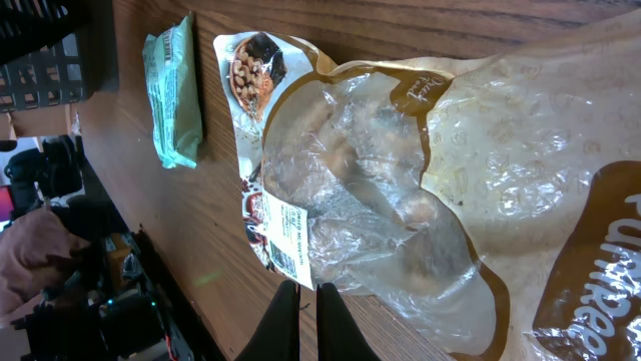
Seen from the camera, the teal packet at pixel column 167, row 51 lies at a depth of 0.264 metres.
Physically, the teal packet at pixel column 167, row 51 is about 0.110 metres in length.
